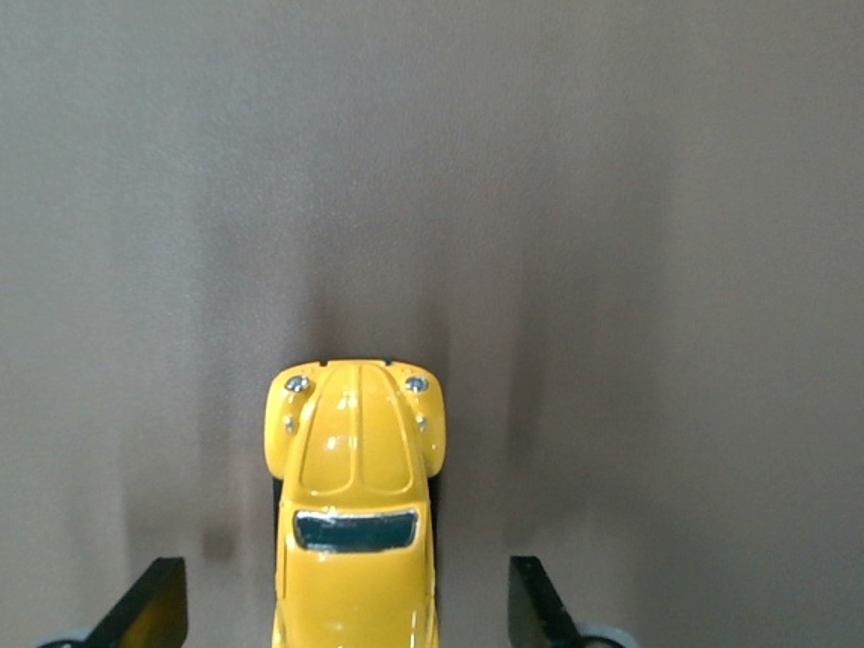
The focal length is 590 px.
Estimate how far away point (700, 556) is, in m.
0.177
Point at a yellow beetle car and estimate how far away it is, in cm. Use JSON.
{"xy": [355, 426], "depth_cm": 14.3}
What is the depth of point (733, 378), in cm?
17.2
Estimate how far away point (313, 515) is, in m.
0.137
